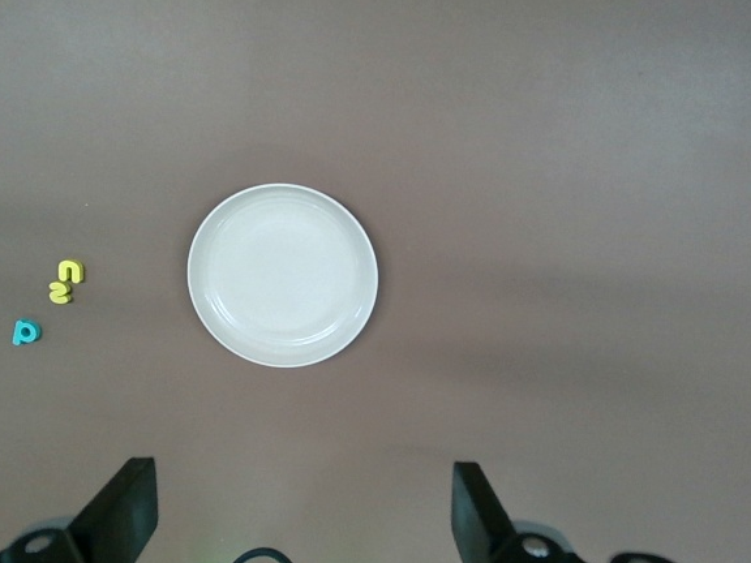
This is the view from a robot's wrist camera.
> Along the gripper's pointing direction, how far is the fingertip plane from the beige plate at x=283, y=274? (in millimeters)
Roughly 389 millimeters
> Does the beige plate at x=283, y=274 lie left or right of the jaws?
Left
